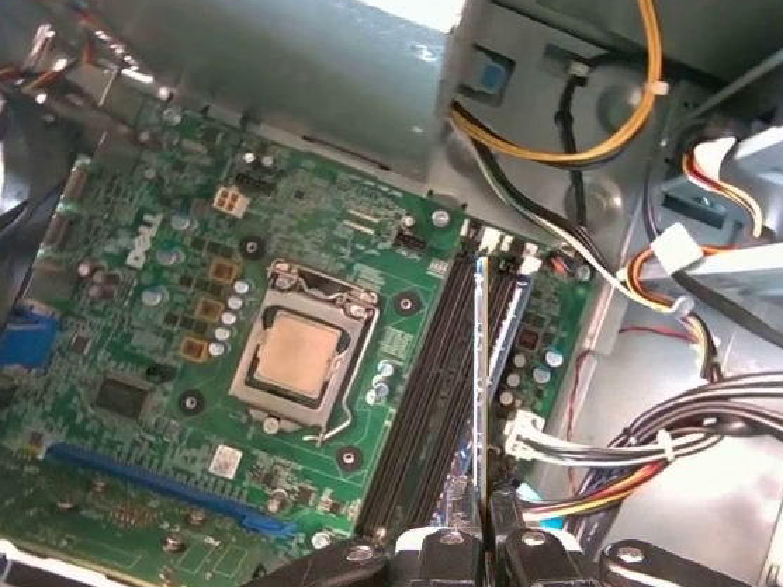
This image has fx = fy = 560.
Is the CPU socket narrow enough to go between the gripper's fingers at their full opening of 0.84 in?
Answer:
No.
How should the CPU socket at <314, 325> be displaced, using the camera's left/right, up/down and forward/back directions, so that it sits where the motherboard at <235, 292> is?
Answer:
1.4 in left, then 0.6 in up, then 0.0 in forward.
